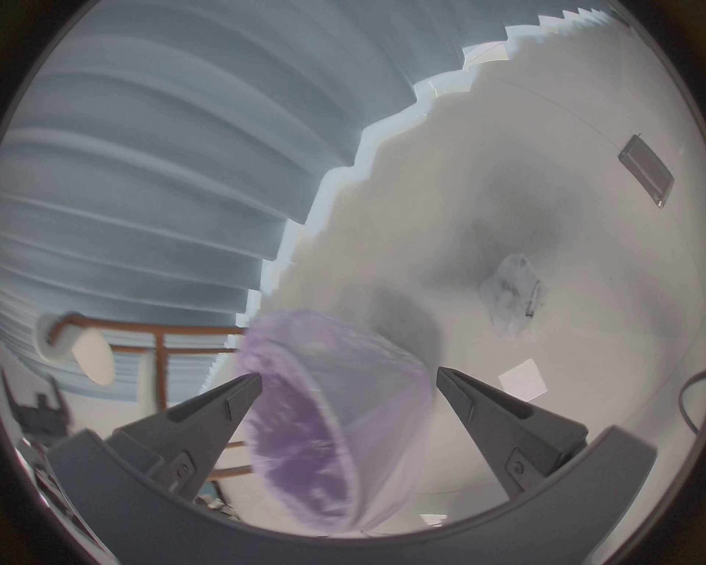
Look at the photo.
The camera depth at the spot at column 275, row 447 is 19.5cm.
The spot at column 332, row 153 has a depth from the camera of 41.3cm.
Measured in 3D, the distance from the spot at column 275, row 447 to the spot at column 439, row 355 is 28.4cm.
